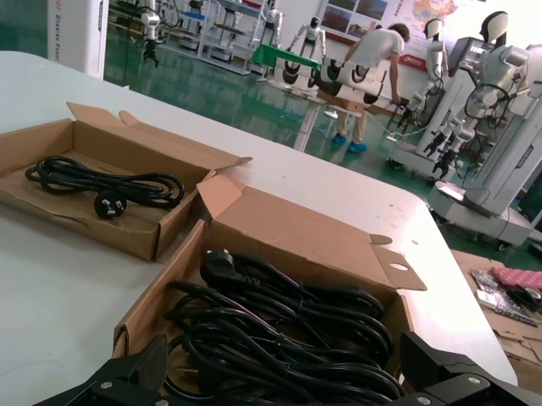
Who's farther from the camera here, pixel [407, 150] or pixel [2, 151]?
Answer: Comparing pixel [2, 151] and pixel [407, 150], the more distant object is pixel [407, 150].
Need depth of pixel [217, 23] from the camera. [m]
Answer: The range from the camera to pixel [217, 23] is 4.54 m.
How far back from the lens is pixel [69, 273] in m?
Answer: Pixel [69, 273] has a depth from the camera of 0.33 m.
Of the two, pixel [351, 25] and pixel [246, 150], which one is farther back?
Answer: Measured from the camera, the farther of pixel [351, 25] and pixel [246, 150] is pixel [351, 25].
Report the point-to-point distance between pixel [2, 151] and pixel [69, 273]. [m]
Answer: The real-world distance between pixel [2, 151] and pixel [69, 273] is approximately 0.20 m.
